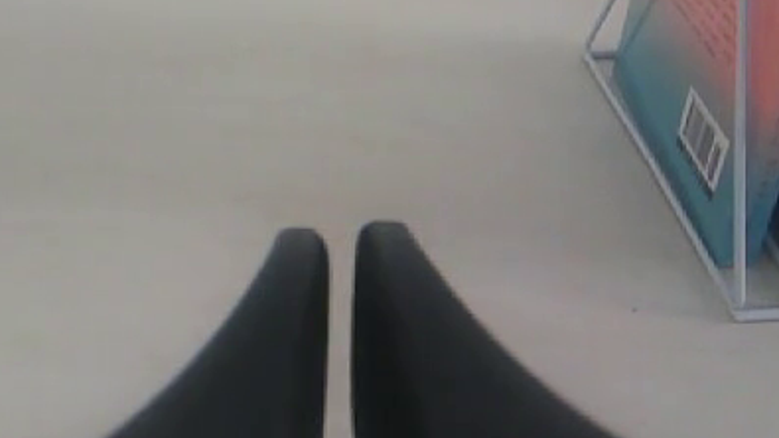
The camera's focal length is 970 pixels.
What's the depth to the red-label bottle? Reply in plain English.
I don't see a red-label bottle.
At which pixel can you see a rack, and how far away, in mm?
(x=740, y=46), 386 mm
